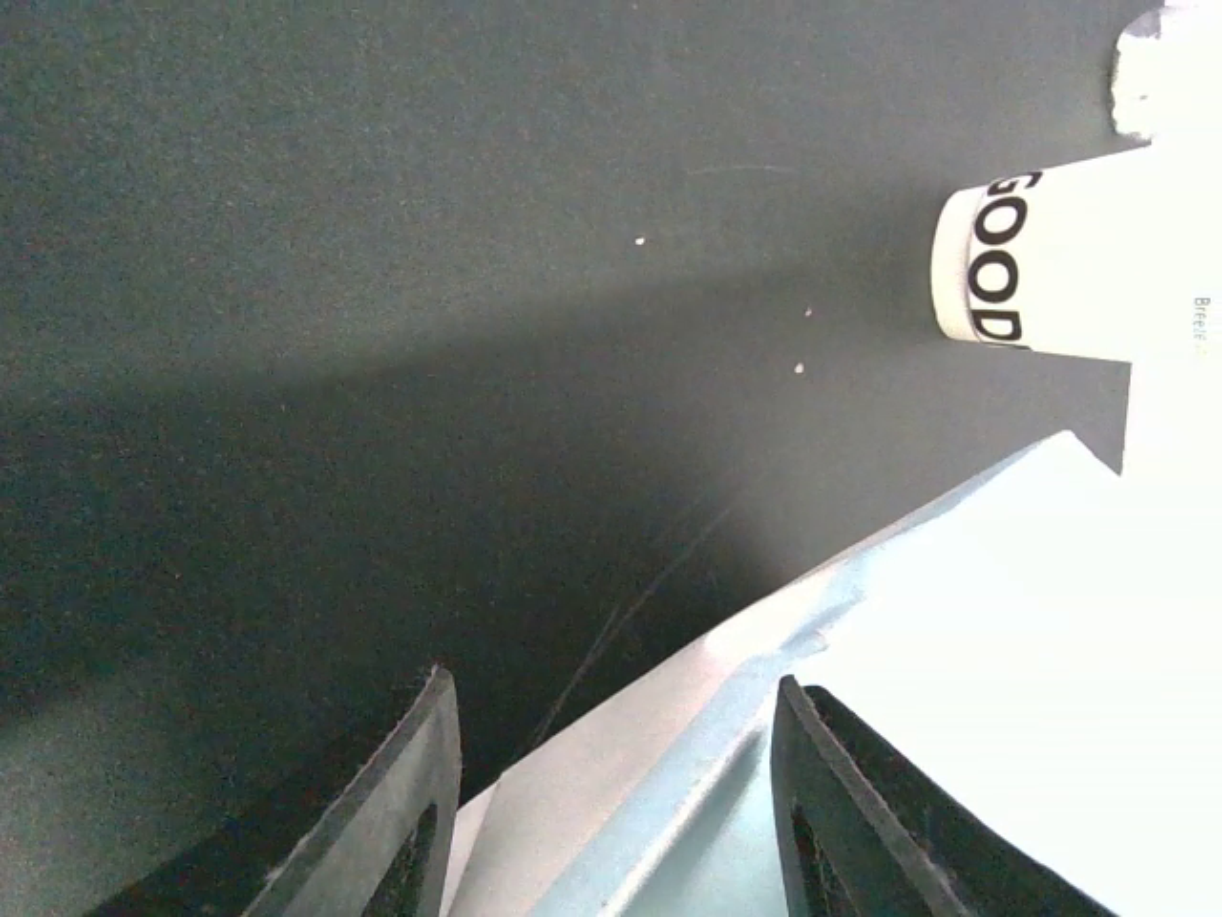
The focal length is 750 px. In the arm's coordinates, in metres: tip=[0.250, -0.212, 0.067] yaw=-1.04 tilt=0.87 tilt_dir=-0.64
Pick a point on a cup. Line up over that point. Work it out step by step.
Cup: pixel (1083, 258)
Where the gripper would land: (376, 614)
Offset right in the image ~ 0.232 m
Offset up in the image ~ 0.079 m
Image right, in the arm's axes = (cos(yaw), sin(yaw)) = (cos(-1.04), sin(-1.04)) = (0.506, -0.862)
Image up, in the arm's axes = (-sin(yaw), cos(yaw)) = (0.862, 0.506)
Move = offset right * image right + offset up * image up = 0.232 * (0.506, -0.862) + 0.079 * (0.862, 0.506) = (0.185, -0.160) m
Goal = tip + move = (0.250, -0.212) + (0.185, -0.160) = (0.435, -0.372) m
Length of the move = sqrt(0.185**2 + (-0.160)**2) = 0.245 m
Lined up already (within 0.02 m)? 0.245 >= 0.02, so no
